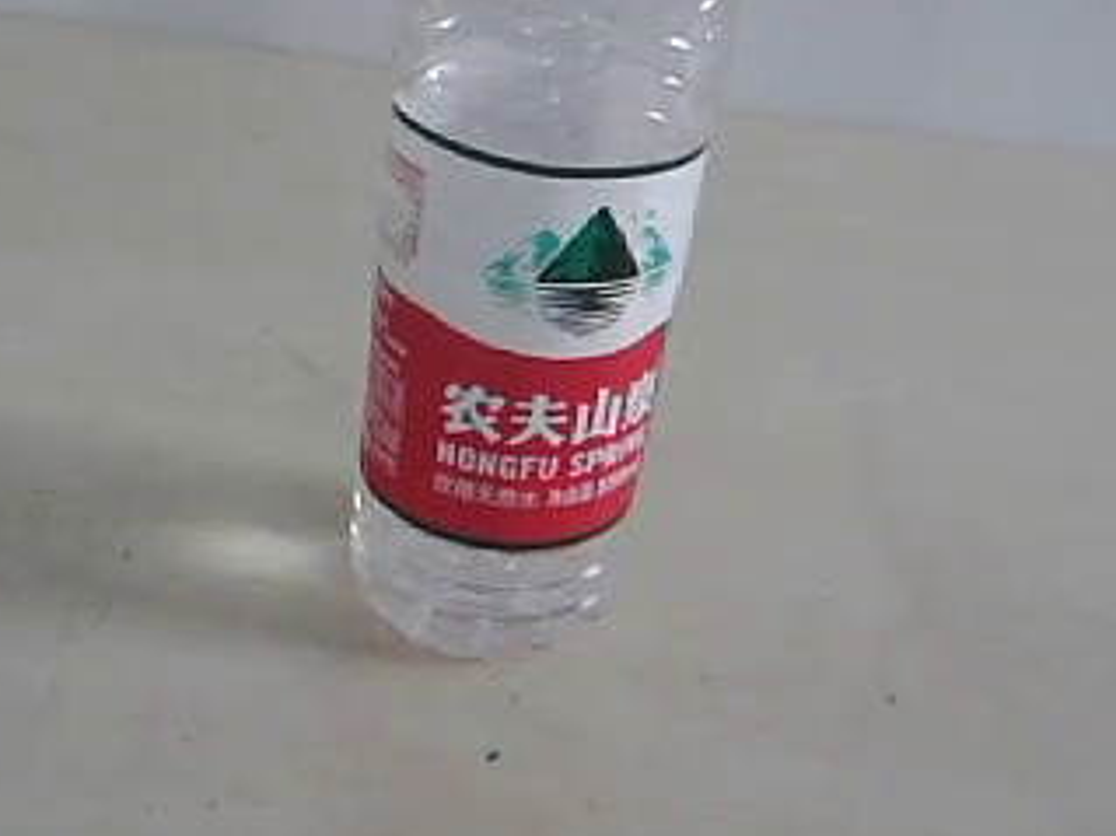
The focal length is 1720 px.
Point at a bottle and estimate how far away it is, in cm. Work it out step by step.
Pixel: (561, 61)
Endpoints: (387, 182), (692, 224)
Size in pixels = sqrt((692 - 387)^2 + (224 - 182)^2) = 308 px
Actual size: about 6.2 cm
Distance from the camera = focal length * actual size / size in pixels = 1720 * 6.2 / 308 = 34.6 cm
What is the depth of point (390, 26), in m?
0.653
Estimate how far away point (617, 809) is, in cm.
36.6
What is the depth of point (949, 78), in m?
0.652
